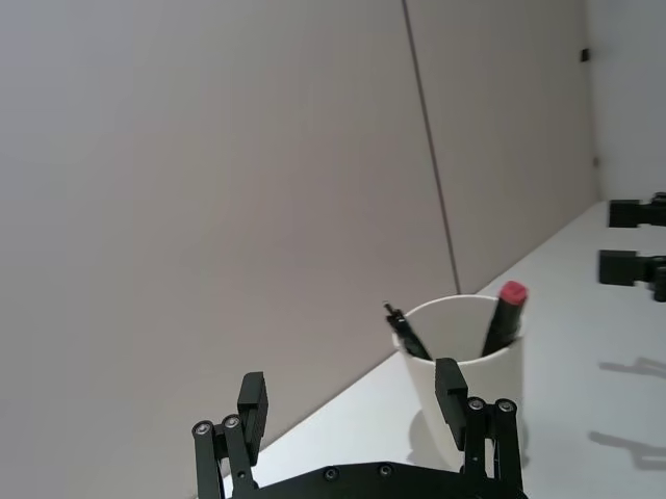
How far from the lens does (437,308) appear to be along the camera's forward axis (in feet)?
1.064

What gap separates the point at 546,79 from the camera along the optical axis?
0.603 m

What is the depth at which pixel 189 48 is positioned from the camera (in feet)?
1.027

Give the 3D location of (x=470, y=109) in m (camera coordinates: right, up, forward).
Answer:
(0.171, 0.168, 0.513)

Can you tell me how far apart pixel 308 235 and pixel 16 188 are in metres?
0.226

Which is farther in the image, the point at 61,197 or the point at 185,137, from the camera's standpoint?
the point at 185,137

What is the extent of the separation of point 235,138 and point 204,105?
3.5 cm

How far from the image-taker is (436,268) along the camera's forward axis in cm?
51.0

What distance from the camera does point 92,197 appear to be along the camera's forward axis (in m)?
0.285

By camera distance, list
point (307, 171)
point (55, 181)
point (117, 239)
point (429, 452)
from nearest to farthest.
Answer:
1. point (55, 181)
2. point (117, 239)
3. point (429, 452)
4. point (307, 171)

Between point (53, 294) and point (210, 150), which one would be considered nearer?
point (53, 294)

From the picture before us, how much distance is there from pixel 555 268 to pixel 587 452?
315mm

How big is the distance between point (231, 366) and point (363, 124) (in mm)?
267

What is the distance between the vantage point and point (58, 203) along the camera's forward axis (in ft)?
0.897

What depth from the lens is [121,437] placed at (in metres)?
0.311

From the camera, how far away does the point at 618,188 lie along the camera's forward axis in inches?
27.53

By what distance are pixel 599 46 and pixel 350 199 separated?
52.3cm

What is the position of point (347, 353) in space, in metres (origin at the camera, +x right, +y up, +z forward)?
(0.013, -0.118, 0.438)

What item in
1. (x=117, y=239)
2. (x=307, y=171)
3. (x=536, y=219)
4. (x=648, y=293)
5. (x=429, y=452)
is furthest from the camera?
(x=536, y=219)

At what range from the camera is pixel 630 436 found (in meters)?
0.300

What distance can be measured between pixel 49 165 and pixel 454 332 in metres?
0.313

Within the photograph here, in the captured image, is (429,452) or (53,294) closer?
(53,294)

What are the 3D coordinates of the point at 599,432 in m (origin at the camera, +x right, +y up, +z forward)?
(0.201, -0.144, 0.307)
